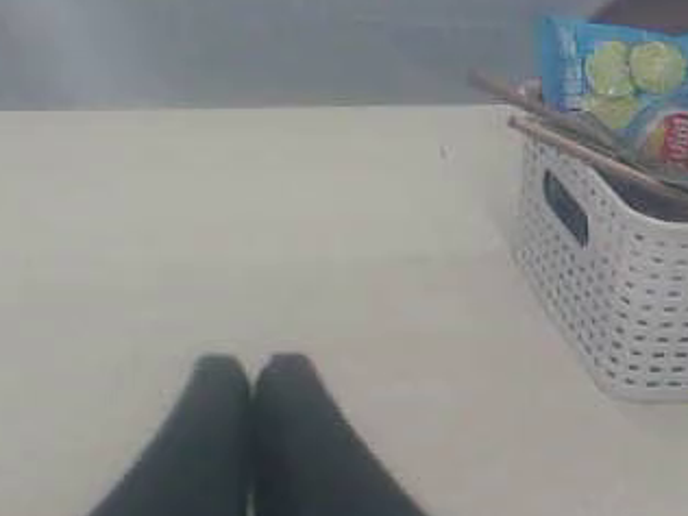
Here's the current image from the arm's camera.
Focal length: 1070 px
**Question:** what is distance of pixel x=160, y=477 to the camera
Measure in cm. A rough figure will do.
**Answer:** 9 centimetres or so.

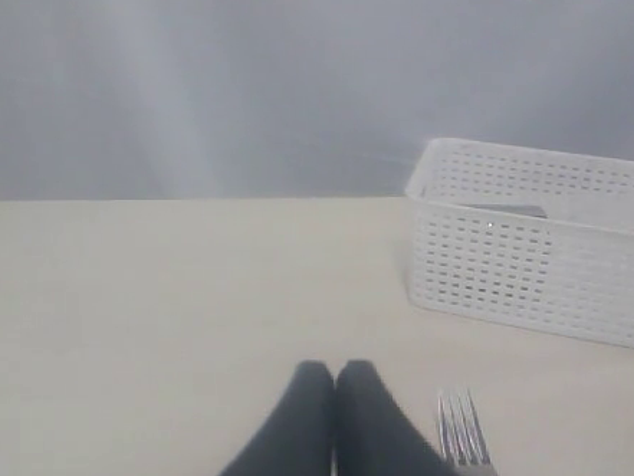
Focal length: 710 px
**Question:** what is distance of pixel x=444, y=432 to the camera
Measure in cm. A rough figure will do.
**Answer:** 41 centimetres or so.

